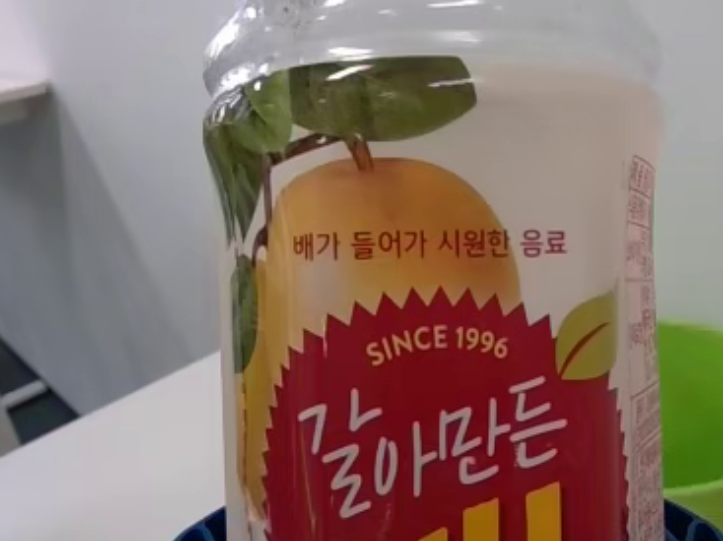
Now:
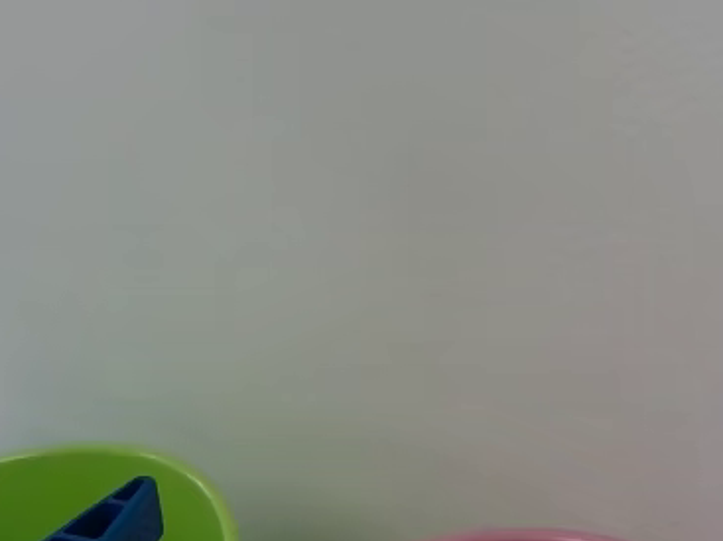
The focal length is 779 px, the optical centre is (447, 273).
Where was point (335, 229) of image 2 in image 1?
out of view
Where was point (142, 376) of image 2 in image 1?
[679, 294]
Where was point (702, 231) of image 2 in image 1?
out of view
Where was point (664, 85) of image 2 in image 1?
out of view
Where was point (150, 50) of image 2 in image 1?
out of view
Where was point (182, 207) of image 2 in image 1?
out of view
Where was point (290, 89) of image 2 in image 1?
out of view
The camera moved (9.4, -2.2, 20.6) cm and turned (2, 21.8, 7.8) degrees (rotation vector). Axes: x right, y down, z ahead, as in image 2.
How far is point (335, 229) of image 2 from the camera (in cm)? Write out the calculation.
In image 1: out of view, so can't triangulate
Estimated depth ≈ 29.4 cm
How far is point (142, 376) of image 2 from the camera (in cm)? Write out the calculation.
In image 1: (679, 294)
Lens distortion: small
With the camera's turn undone = (679, 294) rotated by (-2, -21.8, -7.8) degrees = (379, 310)
Parallax in x = 379 − 142 = 237 px
Pixels from centre = 379 − 447 = -68 px
Depth = (focal length × move right − pixels from centre × move ahead) ÷ parallax = (779 × 9.4 − (-68) × 20.6) ÷ 237 = (7322.6 − (-1400.8)) ÷ 237 = 8723.4 ÷ 237 = 36.8 cm
